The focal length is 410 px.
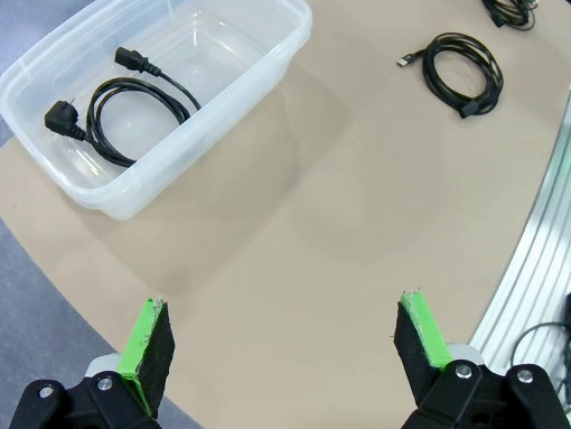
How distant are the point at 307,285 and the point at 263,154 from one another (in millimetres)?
163

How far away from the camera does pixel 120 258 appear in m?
0.413

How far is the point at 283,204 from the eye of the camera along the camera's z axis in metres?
0.463

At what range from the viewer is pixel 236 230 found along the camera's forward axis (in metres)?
0.444

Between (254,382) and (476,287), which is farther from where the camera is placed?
(476,287)

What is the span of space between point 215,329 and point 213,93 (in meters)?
0.283

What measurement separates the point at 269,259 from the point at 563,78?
27.12 inches

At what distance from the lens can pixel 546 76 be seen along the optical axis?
2.085 feet

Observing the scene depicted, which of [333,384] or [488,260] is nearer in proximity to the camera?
[333,384]

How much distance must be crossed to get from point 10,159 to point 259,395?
411 millimetres

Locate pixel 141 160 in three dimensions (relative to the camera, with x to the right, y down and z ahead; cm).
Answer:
(-12.1, -4.5, 32.5)

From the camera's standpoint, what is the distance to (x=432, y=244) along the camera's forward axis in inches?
18.66

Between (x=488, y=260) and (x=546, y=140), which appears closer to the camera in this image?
(x=488, y=260)

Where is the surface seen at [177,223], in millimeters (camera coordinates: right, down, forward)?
(-119, 10, 437)

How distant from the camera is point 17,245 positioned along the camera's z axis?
47.82 inches

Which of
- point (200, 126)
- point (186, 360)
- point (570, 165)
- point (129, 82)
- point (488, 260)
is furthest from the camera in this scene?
point (570, 165)

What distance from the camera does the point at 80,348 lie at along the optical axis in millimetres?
1136

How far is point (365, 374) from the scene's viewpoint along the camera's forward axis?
40.9 centimetres

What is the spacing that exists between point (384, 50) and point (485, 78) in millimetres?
184

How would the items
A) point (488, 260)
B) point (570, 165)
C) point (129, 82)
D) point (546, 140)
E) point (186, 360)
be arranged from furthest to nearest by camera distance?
point (570, 165)
point (546, 140)
point (488, 260)
point (129, 82)
point (186, 360)

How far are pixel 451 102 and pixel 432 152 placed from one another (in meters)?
0.099

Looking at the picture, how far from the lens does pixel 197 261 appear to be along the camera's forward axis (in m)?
0.426

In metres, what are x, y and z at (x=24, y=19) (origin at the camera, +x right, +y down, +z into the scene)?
(-1.311, -0.964, 1.561)
